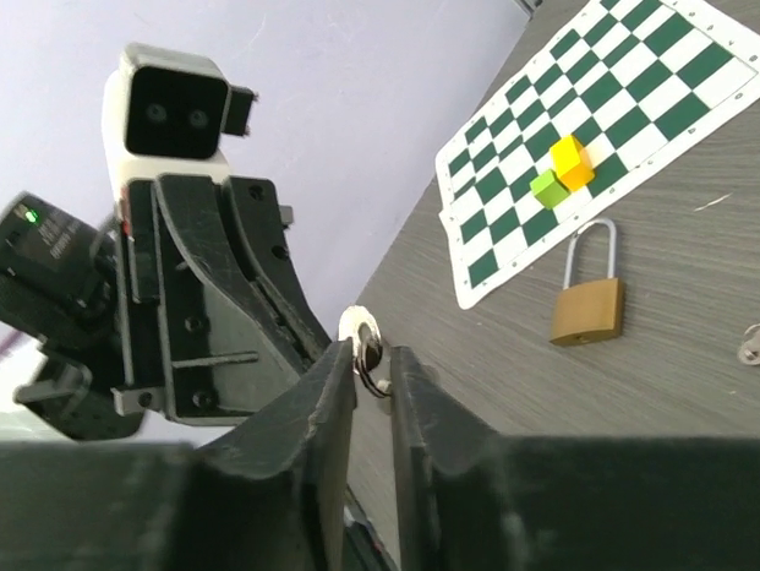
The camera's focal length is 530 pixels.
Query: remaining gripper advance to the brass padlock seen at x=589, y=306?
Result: It's 169 millimetres.
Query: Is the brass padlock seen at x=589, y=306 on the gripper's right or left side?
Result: Looks like right.
